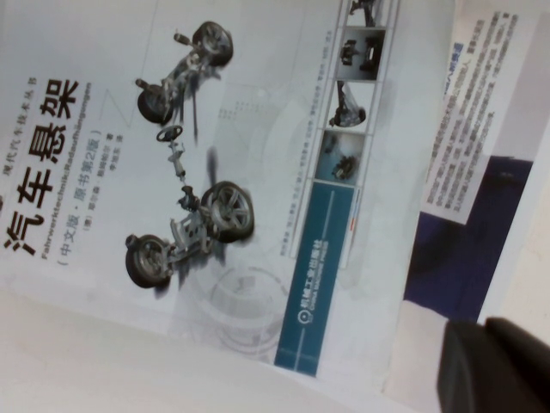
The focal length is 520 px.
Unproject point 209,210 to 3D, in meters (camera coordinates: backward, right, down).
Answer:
(-0.270, -0.033, -0.004)

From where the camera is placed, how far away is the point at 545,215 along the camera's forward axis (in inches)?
11.31

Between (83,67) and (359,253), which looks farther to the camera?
(83,67)

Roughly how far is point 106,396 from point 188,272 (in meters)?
0.097

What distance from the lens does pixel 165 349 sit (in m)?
0.297

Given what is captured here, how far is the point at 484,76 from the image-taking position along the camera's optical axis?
258 mm

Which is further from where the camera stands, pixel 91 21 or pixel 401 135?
pixel 91 21

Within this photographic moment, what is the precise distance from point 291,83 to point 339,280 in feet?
0.337

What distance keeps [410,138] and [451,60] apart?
51 mm

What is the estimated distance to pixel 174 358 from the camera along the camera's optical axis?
29.5 cm

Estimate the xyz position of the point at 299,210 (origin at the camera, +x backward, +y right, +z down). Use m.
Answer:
(-0.258, 0.013, -0.004)

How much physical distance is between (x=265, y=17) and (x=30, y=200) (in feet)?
0.543

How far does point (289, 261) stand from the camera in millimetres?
257

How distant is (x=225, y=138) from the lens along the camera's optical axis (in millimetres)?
274

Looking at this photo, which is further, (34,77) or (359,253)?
(34,77)

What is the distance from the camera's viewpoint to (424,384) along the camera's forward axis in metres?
0.250

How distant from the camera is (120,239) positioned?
0.923 feet

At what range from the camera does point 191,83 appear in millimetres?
282

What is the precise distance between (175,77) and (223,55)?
0.095 feet

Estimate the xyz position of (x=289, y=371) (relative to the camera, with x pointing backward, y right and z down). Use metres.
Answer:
(-0.253, 0.008, 0.074)

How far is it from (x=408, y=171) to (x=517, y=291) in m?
0.102
